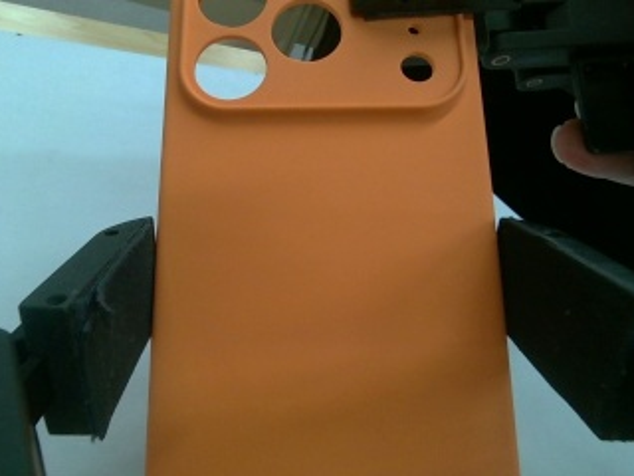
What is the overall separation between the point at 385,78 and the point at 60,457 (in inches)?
5.58

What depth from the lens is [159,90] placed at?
12.12 inches

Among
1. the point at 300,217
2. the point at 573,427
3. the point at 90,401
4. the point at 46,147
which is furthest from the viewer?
the point at 573,427

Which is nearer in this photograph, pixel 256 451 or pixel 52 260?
pixel 256 451

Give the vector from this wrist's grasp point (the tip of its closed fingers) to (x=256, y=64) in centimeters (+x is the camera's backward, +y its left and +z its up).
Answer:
(-33.4, 6.4, 18.4)

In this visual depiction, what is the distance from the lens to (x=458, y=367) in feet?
0.26

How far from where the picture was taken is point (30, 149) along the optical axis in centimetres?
20.9

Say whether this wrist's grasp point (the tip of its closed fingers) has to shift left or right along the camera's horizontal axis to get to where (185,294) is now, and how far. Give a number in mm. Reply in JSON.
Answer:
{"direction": "left", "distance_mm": 25}

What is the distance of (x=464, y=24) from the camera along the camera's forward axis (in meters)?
0.10

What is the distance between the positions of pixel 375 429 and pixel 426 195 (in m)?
0.05

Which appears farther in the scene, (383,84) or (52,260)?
(52,260)

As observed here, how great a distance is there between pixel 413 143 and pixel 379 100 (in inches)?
0.47

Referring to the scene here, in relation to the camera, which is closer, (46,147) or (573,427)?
(46,147)

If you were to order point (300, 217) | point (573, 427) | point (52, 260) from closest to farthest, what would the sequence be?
point (300, 217), point (52, 260), point (573, 427)

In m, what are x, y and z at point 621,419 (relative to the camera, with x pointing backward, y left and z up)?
(-0.068, -0.045, -0.027)

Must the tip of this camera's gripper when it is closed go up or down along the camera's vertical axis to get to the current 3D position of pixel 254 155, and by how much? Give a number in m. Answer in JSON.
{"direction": "up", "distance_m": 0.019}

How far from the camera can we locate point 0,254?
0.16 metres

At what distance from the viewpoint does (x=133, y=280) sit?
0.246 ft

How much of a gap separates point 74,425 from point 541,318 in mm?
81

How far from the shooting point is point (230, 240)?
3.30 inches

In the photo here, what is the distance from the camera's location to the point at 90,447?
0.13m

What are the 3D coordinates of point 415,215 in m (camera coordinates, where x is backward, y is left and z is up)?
(-0.088, -0.019, 0.005)

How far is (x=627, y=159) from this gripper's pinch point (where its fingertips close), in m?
0.10

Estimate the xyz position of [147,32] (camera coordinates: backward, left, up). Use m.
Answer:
(-0.424, 0.173, 0.210)

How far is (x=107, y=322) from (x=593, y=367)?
7.7 cm

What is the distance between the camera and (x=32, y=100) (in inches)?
9.30
